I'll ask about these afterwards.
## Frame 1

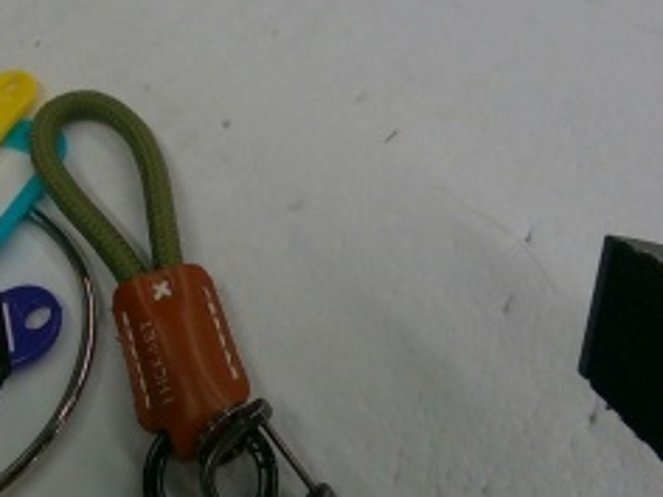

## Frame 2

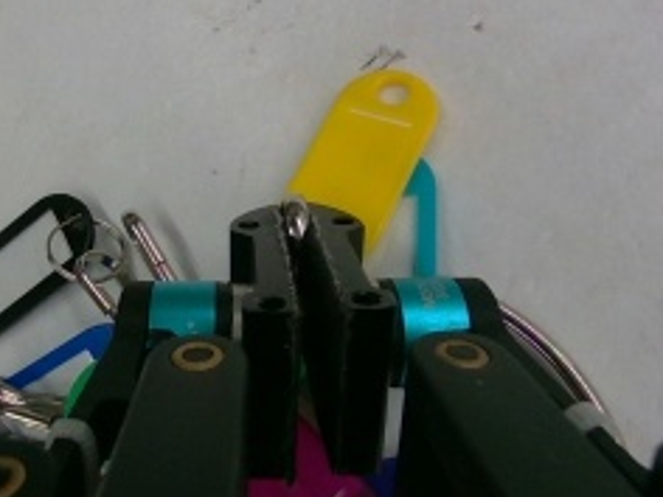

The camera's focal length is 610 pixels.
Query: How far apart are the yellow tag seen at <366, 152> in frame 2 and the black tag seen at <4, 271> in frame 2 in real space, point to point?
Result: The black tag seen at <4, 271> in frame 2 lies at a distance from the yellow tag seen at <366, 152> in frame 2 of about 9.0 cm.
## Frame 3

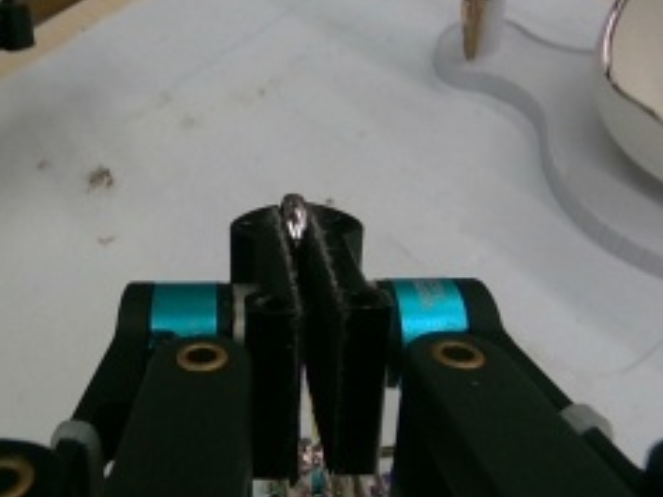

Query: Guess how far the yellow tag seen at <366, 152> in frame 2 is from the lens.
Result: Seen from the camera, the yellow tag seen at <366, 152> in frame 2 lies at a depth of 13.0 cm.
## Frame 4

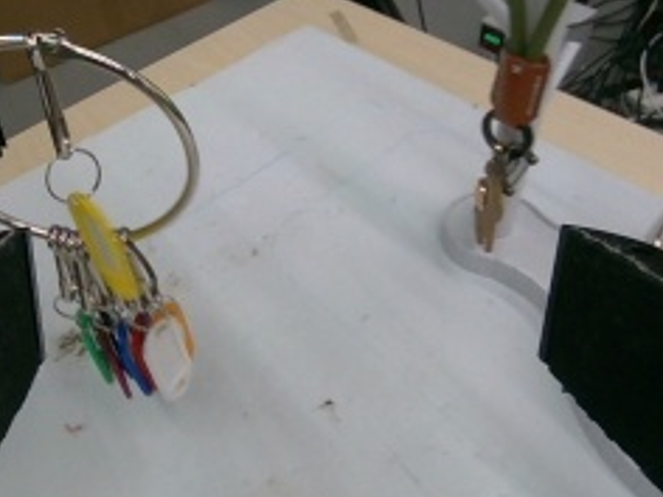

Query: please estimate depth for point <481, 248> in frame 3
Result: Looking through the camera, point <481, 248> in frame 3 is about 33.1 cm away.
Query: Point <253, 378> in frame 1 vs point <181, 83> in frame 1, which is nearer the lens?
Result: Of point <253, 378> in frame 1 and point <181, 83> in frame 1, the lower depth value goes to point <253, 378> in frame 1.
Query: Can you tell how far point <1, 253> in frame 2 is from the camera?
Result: The camera is separated from point <1, 253> in frame 2 by 13.8 cm.
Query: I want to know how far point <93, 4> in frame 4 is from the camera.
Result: The estimated depth of point <93, 4> in frame 4 from the camera is 169.9 cm.
